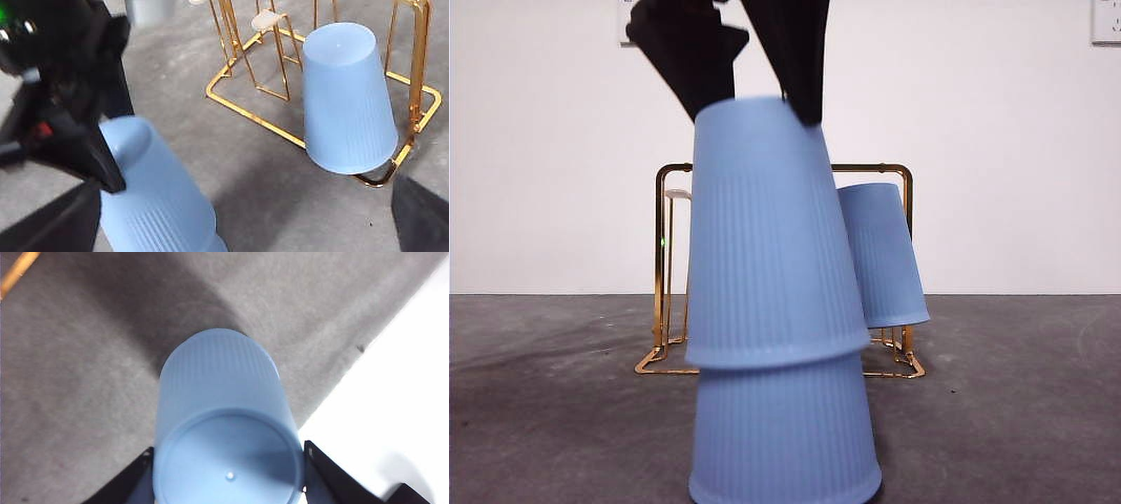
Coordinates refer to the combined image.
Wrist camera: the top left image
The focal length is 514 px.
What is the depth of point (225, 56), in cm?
62.0
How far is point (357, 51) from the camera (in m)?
0.383
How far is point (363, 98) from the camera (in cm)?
39.1
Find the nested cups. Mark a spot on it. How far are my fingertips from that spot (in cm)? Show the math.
Where the fingertips would meet: at (249, 193), depth ≈ 12.3 cm
Nested cups: at (157, 215), depth ≈ 35.5 cm
Forward = object depth − fingertip depth = 35.5 − 12.3 = 23.2 cm
Right of the fingertips ≈ -6.2 cm
Down from the fingertips ≈ 7.0 cm
Distance = √(forward² + right² + down²) = √(23.2² + (-6.2)² + 7.0²) = 25.0 cm
